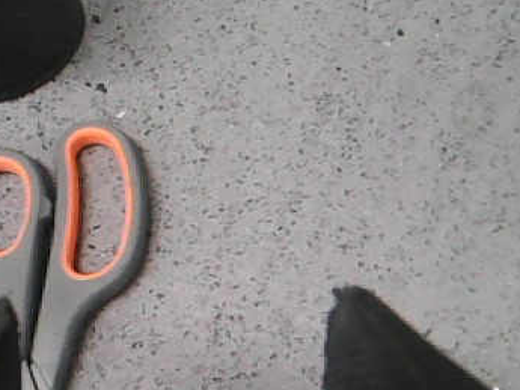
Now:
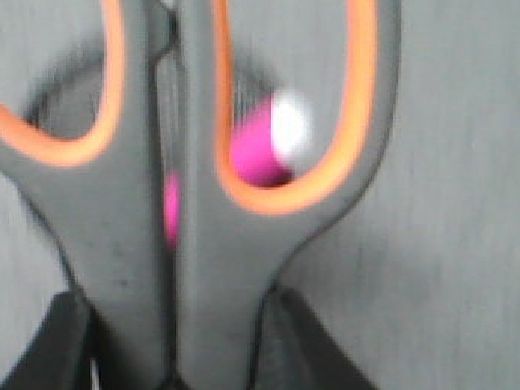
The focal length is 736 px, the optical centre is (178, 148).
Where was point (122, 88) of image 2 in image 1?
moved
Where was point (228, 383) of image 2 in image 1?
moved
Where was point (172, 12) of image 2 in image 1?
moved
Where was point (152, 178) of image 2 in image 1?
moved
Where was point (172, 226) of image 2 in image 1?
moved
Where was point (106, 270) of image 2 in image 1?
moved
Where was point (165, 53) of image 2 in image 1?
moved
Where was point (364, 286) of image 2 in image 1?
out of view
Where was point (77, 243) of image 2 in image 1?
moved
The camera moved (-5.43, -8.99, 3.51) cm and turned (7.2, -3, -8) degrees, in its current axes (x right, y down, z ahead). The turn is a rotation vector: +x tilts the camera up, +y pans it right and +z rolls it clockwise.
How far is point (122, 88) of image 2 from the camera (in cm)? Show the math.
Same point in image 1: it moved, so can't triangulate
Depth ≈ 10.7 cm
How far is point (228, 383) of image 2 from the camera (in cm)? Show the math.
Same point in image 1: it moved, so can't triangulate
Depth ≈ 10.9 cm
